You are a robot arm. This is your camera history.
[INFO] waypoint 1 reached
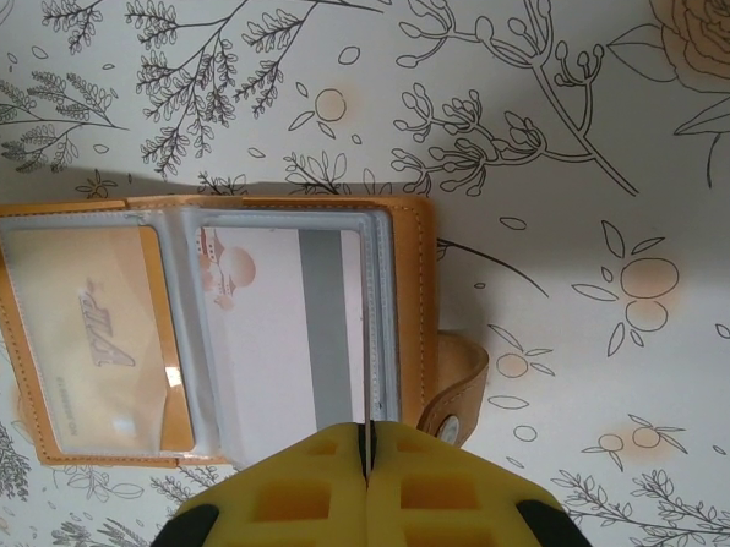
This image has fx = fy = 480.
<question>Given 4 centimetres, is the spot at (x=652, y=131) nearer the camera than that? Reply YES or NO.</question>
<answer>NO</answer>
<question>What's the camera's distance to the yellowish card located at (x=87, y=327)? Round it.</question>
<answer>17 centimetres</answer>
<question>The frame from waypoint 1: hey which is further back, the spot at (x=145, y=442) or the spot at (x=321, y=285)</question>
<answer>the spot at (x=145, y=442)</answer>
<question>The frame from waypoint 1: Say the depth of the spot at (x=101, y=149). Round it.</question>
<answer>16 centimetres</answer>
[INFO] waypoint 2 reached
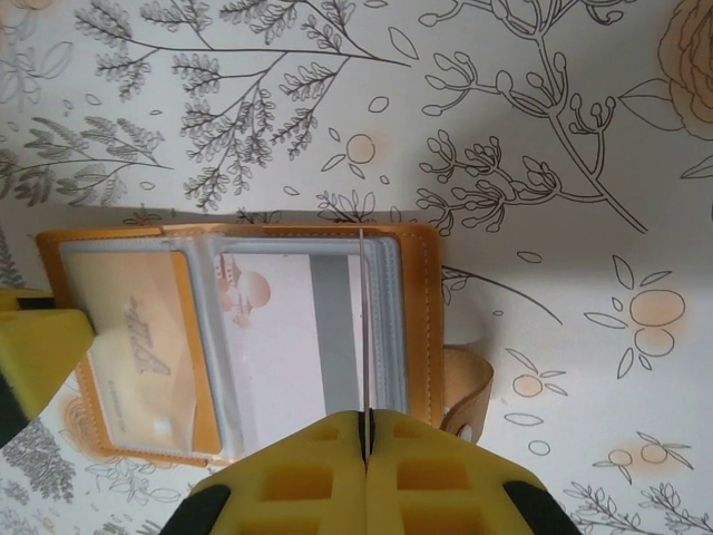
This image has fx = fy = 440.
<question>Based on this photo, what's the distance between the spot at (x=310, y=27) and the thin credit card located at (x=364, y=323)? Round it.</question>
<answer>9 centimetres</answer>
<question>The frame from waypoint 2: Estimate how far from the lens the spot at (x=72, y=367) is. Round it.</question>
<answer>16 centimetres</answer>
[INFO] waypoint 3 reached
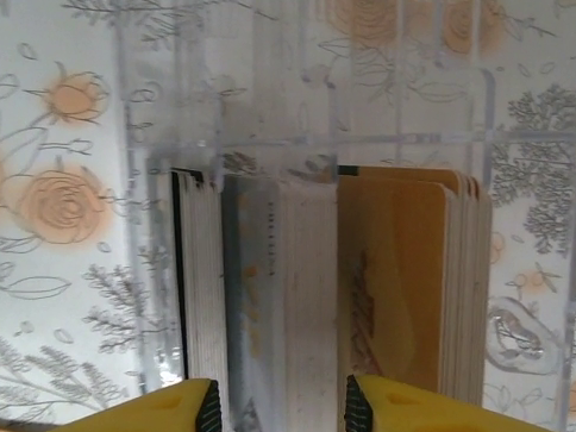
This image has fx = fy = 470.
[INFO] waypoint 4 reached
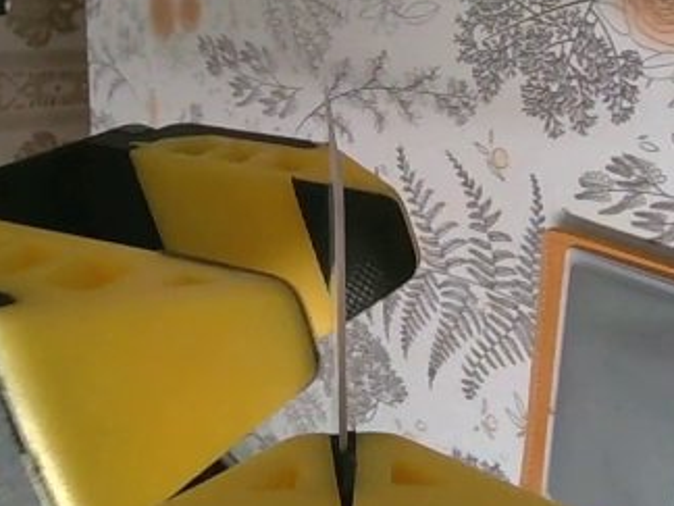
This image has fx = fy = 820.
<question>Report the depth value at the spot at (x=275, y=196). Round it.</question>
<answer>15 centimetres</answer>
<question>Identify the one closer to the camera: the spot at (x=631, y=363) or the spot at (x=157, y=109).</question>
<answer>the spot at (x=631, y=363)</answer>
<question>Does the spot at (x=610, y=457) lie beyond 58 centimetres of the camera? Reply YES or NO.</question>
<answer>NO</answer>
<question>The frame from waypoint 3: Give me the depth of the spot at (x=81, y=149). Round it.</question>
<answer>16 centimetres</answer>
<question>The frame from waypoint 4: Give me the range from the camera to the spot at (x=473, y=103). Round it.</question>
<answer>30 centimetres</answer>
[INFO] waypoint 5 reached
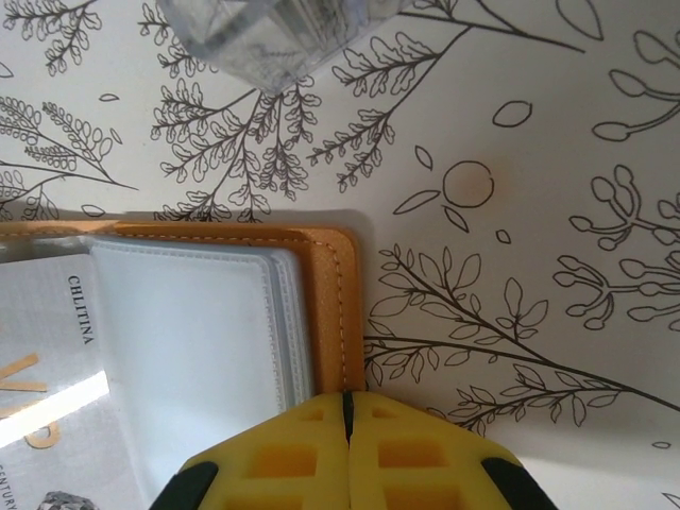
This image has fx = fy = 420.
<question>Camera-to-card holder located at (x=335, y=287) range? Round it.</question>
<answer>9 centimetres</answer>
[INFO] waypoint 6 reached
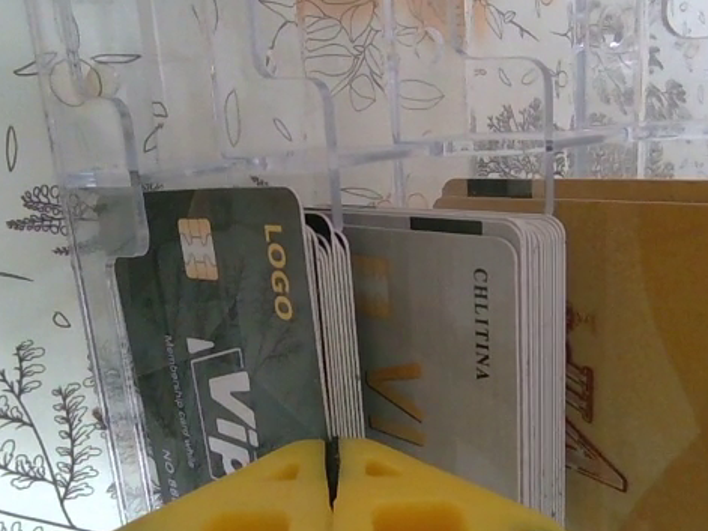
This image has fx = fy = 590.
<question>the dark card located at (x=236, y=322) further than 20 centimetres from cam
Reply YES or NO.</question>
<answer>NO</answer>
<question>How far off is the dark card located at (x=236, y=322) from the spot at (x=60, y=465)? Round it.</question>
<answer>6 centimetres</answer>
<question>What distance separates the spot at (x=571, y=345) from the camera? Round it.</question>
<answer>10 centimetres</answer>
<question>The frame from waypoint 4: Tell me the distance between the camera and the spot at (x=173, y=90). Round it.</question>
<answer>51 centimetres</answer>
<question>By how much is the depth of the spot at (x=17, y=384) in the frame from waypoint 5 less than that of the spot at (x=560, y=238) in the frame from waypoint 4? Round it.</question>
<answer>17 centimetres</answer>
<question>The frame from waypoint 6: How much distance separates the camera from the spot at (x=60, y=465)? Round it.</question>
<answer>12 centimetres</answer>
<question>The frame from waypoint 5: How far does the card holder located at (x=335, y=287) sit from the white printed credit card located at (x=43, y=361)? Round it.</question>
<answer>8 centimetres</answer>
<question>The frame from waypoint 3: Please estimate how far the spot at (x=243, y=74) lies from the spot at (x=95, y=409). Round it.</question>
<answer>14 centimetres</answer>
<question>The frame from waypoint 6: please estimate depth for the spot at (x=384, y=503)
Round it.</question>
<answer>7 centimetres</answer>
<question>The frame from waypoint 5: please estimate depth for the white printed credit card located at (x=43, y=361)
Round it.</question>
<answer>10 centimetres</answer>
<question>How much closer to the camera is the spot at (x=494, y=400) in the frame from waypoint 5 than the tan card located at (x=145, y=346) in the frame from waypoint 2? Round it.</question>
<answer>9 centimetres</answer>
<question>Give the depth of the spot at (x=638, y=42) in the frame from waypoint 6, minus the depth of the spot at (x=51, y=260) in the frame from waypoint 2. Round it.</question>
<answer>7 centimetres</answer>
